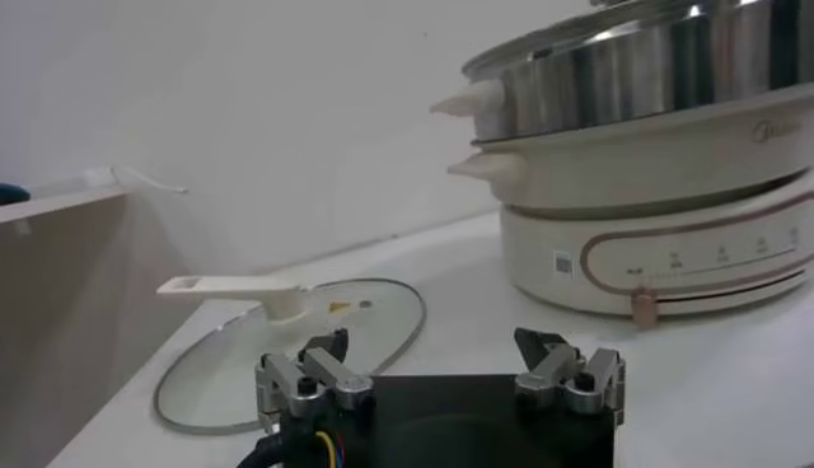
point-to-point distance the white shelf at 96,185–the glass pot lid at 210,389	19.3 inches
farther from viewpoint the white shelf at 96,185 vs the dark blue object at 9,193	The white shelf
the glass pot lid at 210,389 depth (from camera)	15.8 inches
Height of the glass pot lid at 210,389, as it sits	1.0 inches
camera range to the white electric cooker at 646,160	10.9 inches
